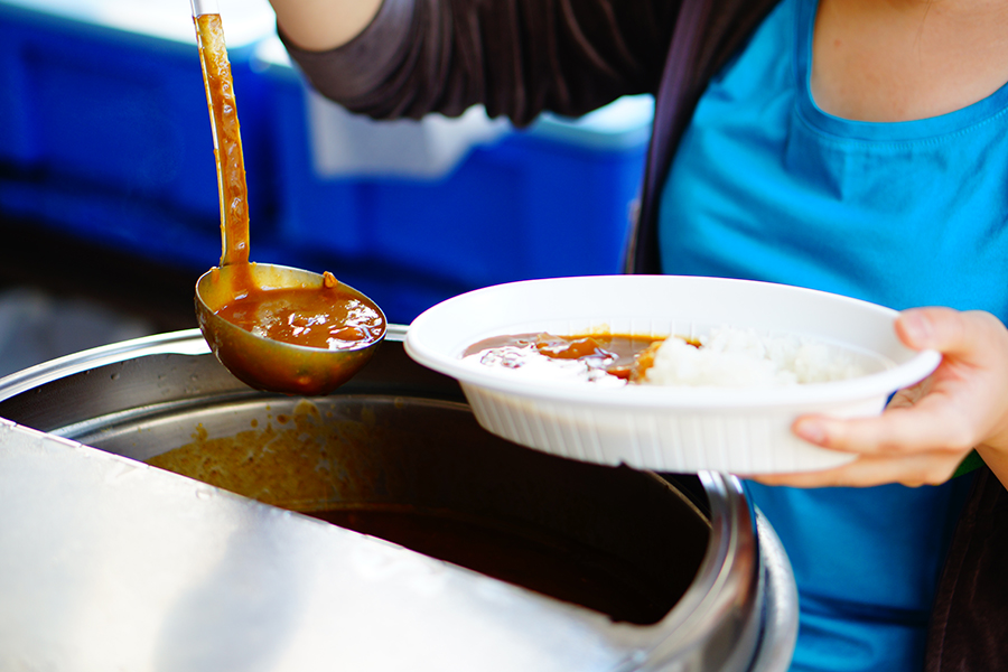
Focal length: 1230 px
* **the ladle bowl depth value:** 59.9 cm
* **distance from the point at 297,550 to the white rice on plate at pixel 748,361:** 21.2 cm
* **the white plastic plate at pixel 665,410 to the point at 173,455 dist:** 31.6 cm
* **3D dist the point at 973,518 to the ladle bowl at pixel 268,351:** 37.3 cm
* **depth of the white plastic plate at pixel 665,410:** 48.3 cm
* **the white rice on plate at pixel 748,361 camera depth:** 54.3 cm
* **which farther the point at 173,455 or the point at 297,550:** The point at 173,455
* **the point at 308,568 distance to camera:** 50.1 cm
